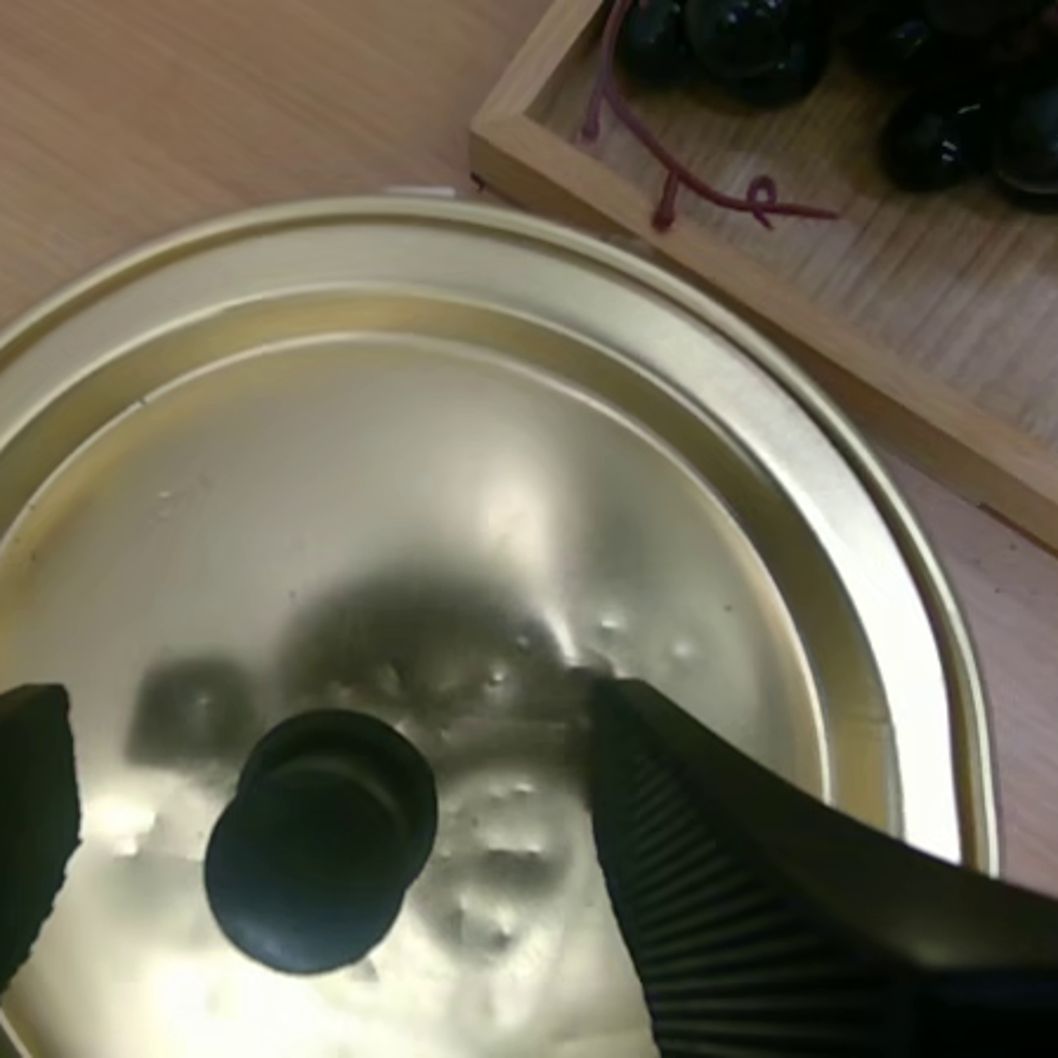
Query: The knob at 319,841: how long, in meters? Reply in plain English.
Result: Judging from the image, the knob at 319,841 is about 0.034 m long.
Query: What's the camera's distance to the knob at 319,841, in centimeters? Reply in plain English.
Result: The z-distance from the camera to the knob at 319,841 is 10.3 cm.
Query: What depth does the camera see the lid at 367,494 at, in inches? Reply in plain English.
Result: The lid at 367,494 sits 5.3 in from the camera.
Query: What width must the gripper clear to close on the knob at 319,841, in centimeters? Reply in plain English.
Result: To fit around the knob at 319,841, the fingers should spread 2.3 cm.
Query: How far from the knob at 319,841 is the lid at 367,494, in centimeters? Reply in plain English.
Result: The estimated distance from the knob at 319,841 to the lid at 367,494 is 5.0 cm.
